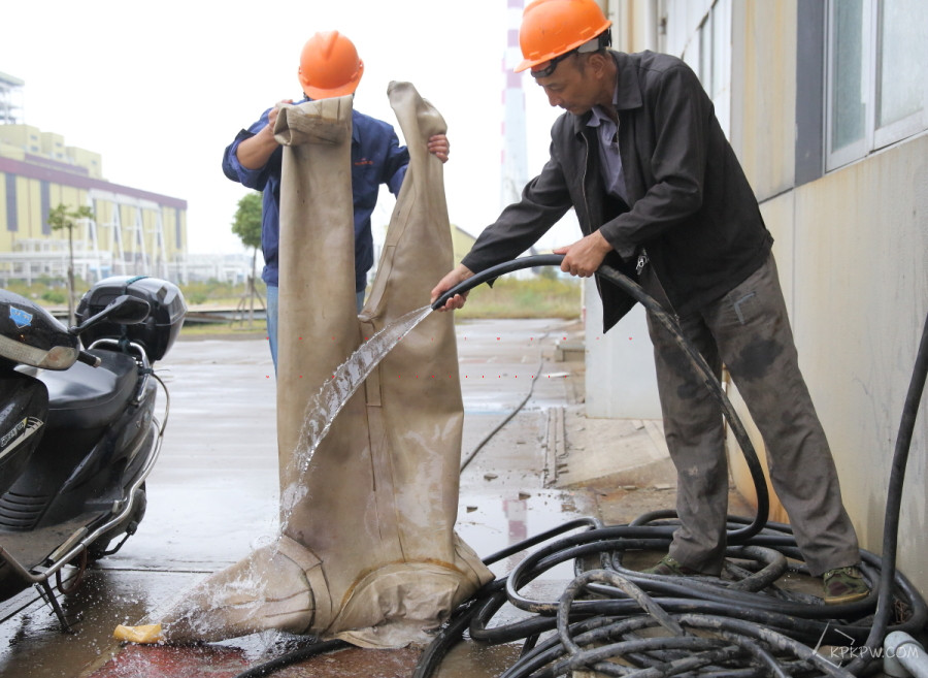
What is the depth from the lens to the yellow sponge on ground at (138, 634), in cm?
259.8
